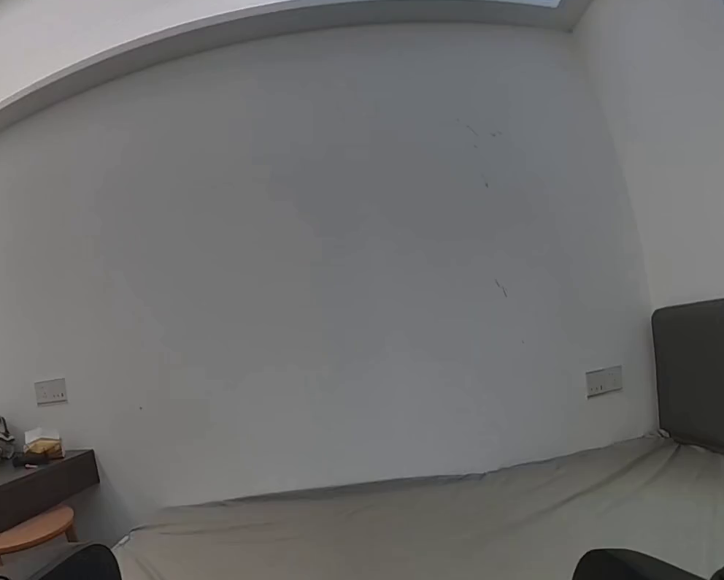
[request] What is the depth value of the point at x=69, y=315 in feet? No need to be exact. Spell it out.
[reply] Five feet
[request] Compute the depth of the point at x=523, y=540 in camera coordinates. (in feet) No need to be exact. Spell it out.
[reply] Three feet
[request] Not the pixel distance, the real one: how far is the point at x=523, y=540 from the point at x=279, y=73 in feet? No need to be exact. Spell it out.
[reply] Six feet
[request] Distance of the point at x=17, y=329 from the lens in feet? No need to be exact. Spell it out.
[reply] Five feet
